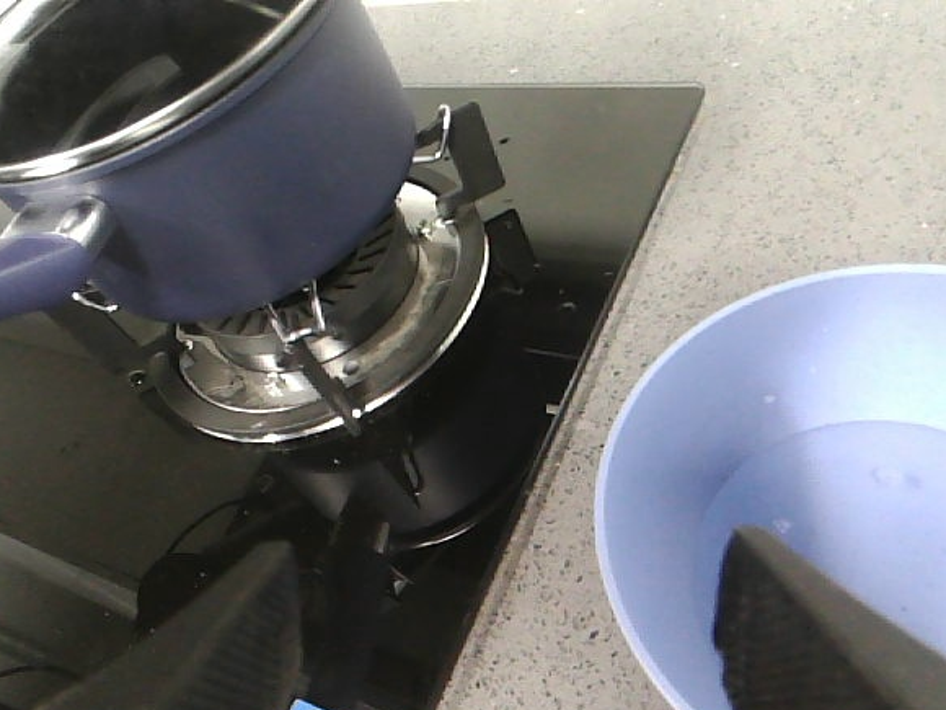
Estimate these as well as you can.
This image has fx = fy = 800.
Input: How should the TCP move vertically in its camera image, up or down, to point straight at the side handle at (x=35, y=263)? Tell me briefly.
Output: Up from the camera's view.
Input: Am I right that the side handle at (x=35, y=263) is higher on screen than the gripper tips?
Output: Yes.
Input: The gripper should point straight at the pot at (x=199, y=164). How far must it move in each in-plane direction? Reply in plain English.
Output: 100 mm to the left and 43 mm up, then it's aligned.
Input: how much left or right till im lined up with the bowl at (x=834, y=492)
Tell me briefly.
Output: About 105 mm to the right, I think.
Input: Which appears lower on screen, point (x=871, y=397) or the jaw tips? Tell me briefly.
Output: The jaw tips are lower in the image.
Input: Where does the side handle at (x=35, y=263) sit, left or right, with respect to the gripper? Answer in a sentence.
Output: For the side handle at (x=35, y=263), it's left.
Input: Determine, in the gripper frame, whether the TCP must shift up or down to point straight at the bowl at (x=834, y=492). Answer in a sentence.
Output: For pointing at the bowl at (x=834, y=492), the required vertical shift in the gripper's frame is down.
